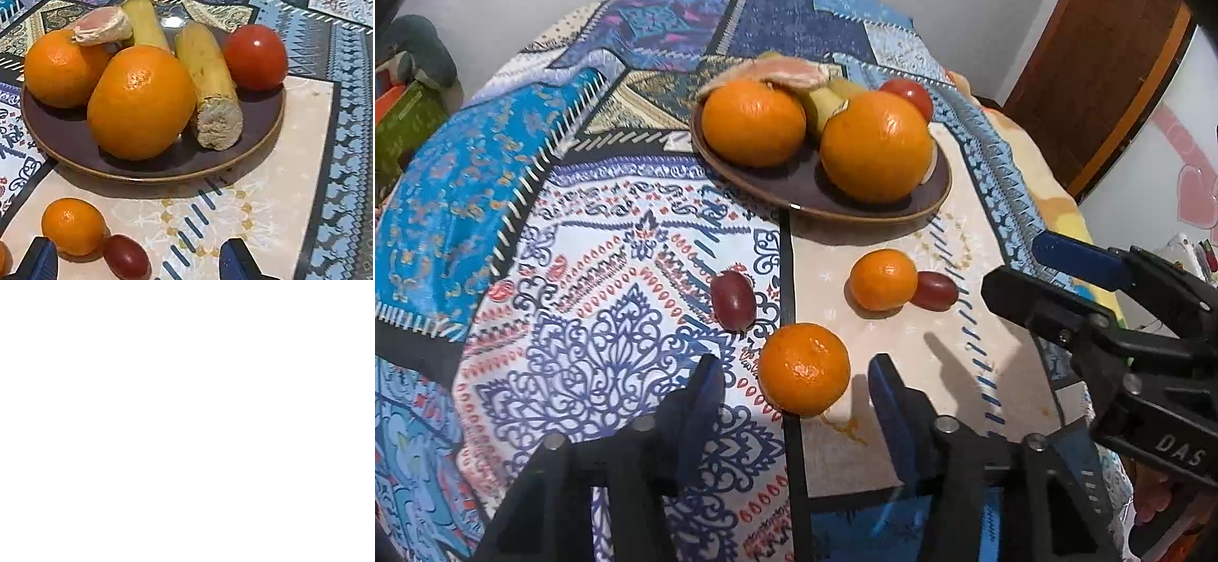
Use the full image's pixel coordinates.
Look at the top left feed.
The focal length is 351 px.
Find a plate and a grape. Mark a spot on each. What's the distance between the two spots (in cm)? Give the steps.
Plate: at (56, 132), depth ~ 22.7 cm
Grape: at (127, 258), depth ~ 16.8 cm
Difference across the image ~ 8.2 cm
Depth difference = 22.7 - 16.8 = 5.9 cm
Distance = sqrt(difference across the image**2 + depth difference**2) = sqrt(8.2**2 + 5.9**2) = 10.1 cm
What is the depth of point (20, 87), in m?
0.272
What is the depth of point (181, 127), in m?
0.185
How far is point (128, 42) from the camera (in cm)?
24.9
